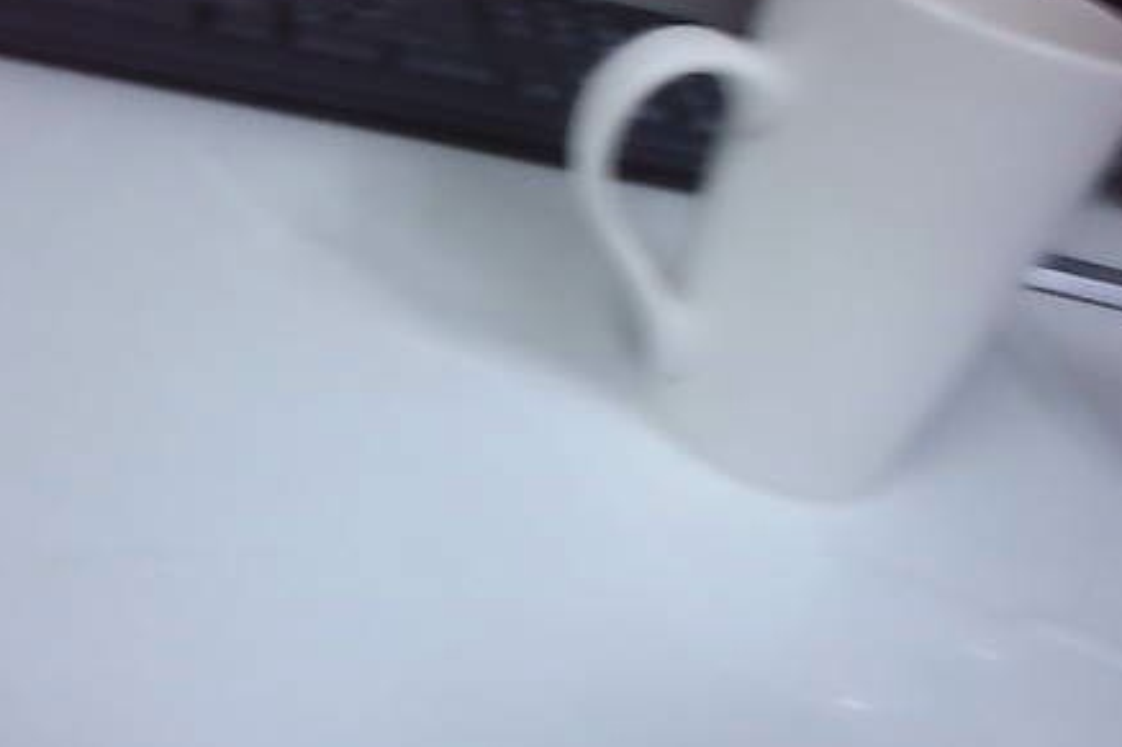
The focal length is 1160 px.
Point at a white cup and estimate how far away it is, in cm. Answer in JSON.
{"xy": [930, 93], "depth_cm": 22.9}
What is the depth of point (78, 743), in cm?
18.8
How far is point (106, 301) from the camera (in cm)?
27.9
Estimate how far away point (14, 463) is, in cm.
23.0
